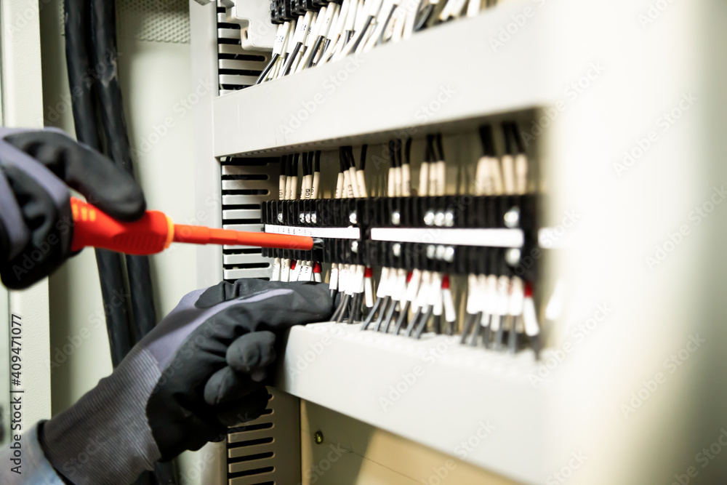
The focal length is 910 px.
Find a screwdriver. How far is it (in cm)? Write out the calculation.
Location: (164, 234)
Endpoints: (75, 227), (319, 245)
Apparent size = √((319 − 75)² + (245 − 227)²) = 245 px
Real size ≈ 16.0 cm
Depth = focal length × real size / apparent size = 910 × 16.0 / 245 = 59.4 cm
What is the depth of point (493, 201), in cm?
54.4
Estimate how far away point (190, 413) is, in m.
0.655
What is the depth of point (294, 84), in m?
0.656
